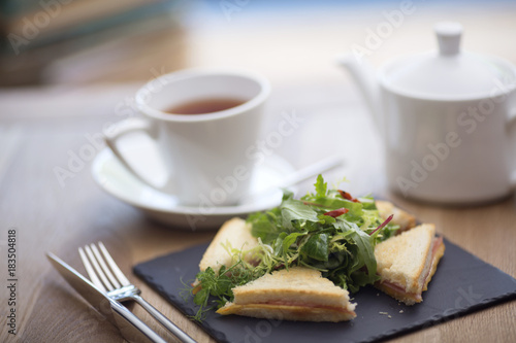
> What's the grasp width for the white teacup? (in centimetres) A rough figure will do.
Around 10 cm
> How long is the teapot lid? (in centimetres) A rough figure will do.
Around 9 cm
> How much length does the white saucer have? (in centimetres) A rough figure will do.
Around 14 cm
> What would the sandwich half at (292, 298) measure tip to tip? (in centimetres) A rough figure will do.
Around 8 cm
